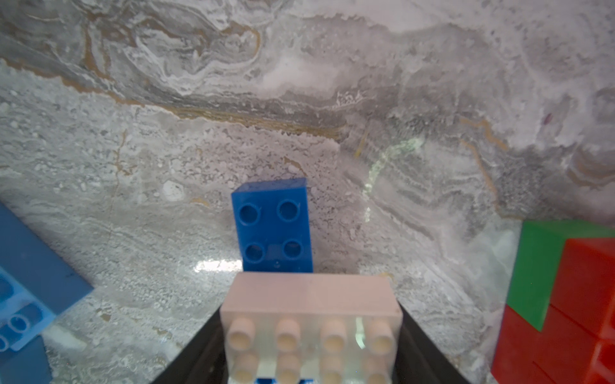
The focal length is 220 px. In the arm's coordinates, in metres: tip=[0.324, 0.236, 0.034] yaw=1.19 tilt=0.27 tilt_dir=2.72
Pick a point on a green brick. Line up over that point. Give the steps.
Green brick: at (543, 239)
Going straight down, the gripper lands at: (309, 311)
Offset right in the image ≈ 0.115 m
Offset up in the image ≈ 0.025 m
Image right, in the arm's axes = (cos(yaw), sin(yaw)) = (cos(1.19), sin(1.19)) = (0.372, 0.928)
Image up, in the arm's axes = (-sin(yaw), cos(yaw)) = (-0.928, 0.372)
Move = offset right · image right + offset up · image up = 0.115 · (0.372, 0.928) + 0.025 · (-0.928, 0.372) = (0.020, 0.116) m
Goal = tip + move = (0.324, 0.236) + (0.020, 0.116) = (0.344, 0.352) m
Length of the move = √(0.020² + 0.116²) = 0.118 m
Already lined up (within 0.02 m)? 0.118 ≥ 0.02, so no
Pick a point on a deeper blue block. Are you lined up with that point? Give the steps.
Deeper blue block: at (274, 258)
Going straight down, the gripper lands at: (309, 311)
Offset right in the image ≈ -0.015 m
Offset up in the image ≈ 0.023 m
Image right, in the arm's axes = (cos(yaw), sin(yaw)) = (cos(1.19), sin(1.19)) = (0.372, 0.928)
Image up, in the arm's axes = (-sin(yaw), cos(yaw)) = (-0.928, 0.372)
Move = offset right · image right + offset up · image up = -0.015 · (0.372, 0.928) + 0.023 · (-0.928, 0.372) = (-0.027, -0.005) m
Goal = tip + move = (0.324, 0.236) + (-0.027, -0.005) = (0.297, 0.231) m
Length of the move = √((-0.027)² + (-0.005)²) = 0.027 m
Lined up (within 0.02 m)? 0.027 ≥ 0.02, so no
